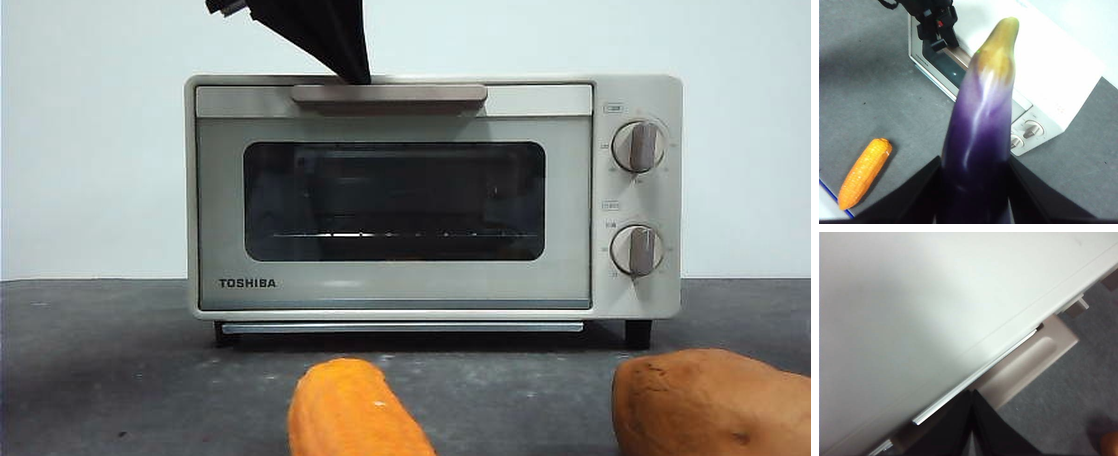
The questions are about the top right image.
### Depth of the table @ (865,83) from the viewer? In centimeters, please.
49.9

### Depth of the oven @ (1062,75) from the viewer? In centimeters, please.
38.7

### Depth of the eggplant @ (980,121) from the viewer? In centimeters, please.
8.8

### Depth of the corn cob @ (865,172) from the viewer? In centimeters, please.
38.6

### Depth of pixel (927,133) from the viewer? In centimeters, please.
48.5

